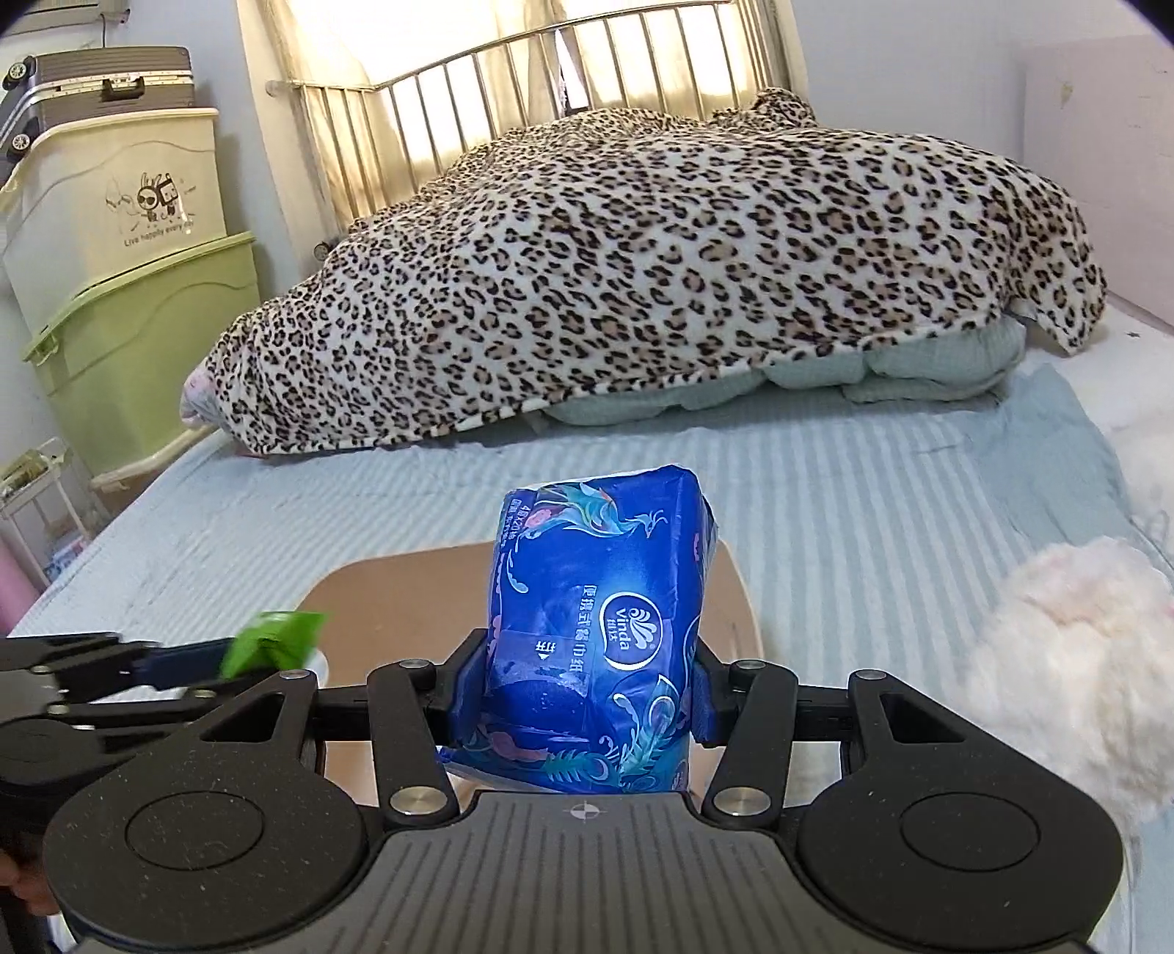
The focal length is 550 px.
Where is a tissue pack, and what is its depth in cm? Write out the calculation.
Pixel: (601, 564)
Edges: (489, 613), (696, 637)
Span in pixels = sqrt((696 - 489)**2 + (637 - 613)**2) = 208 px
Physical span ~ 4.8 cm
Distance = focal length * physical span / span in pixels = 550 * 4.8 / 208 = 12.7 cm
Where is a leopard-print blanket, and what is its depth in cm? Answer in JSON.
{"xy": [609, 249], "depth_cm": 58.8}
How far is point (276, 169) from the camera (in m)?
1.176
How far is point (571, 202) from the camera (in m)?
0.605
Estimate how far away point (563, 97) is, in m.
1.497
